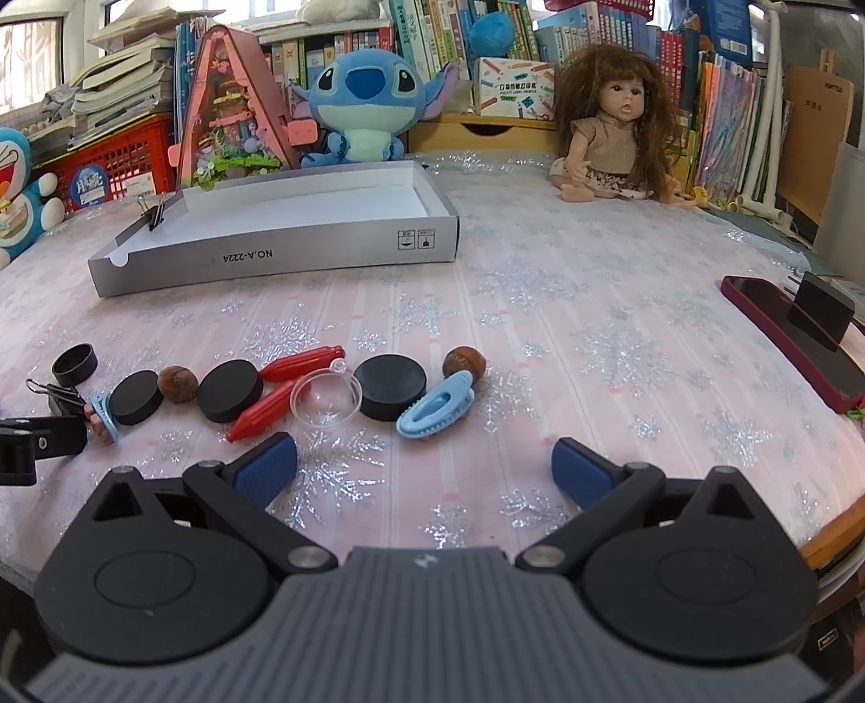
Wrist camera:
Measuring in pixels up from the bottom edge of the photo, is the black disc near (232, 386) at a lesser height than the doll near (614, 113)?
Yes
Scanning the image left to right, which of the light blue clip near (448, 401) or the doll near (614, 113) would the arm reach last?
The doll
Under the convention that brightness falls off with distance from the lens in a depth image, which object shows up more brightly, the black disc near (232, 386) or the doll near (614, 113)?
The black disc
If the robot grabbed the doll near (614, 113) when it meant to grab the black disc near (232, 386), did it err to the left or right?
Right
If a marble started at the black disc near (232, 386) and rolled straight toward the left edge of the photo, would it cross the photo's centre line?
No
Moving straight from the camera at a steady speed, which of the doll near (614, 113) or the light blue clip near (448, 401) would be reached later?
The doll
